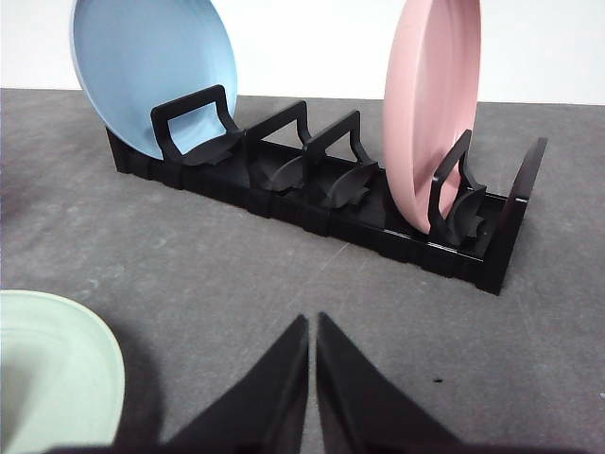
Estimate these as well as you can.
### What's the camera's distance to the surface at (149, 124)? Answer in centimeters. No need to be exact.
Roughly 44 cm.

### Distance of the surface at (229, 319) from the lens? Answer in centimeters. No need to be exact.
Roughly 29 cm.

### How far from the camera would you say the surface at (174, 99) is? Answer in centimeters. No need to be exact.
Roughly 43 cm.

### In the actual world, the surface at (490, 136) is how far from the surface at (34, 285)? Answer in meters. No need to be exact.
Roughly 0.53 m.

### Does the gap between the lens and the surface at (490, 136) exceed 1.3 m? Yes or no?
No.

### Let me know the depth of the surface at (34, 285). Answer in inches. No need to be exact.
Roughly 12 in.

